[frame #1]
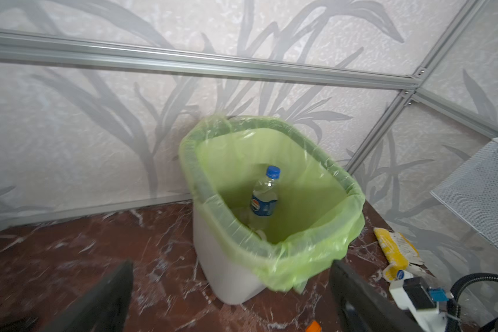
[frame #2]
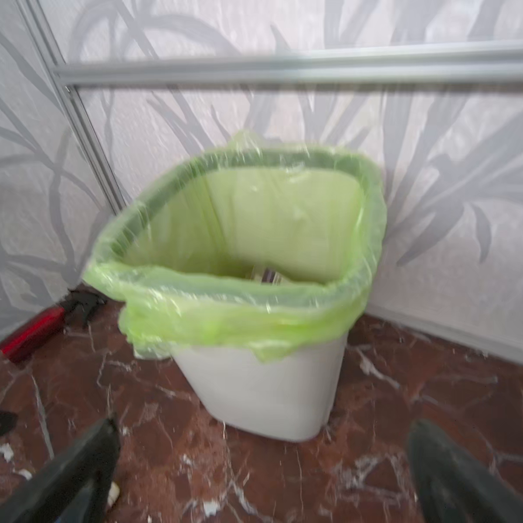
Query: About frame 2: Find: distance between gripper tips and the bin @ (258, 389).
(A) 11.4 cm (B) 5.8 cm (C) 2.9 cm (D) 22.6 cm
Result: D
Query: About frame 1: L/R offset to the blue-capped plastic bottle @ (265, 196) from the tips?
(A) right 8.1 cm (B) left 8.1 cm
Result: A
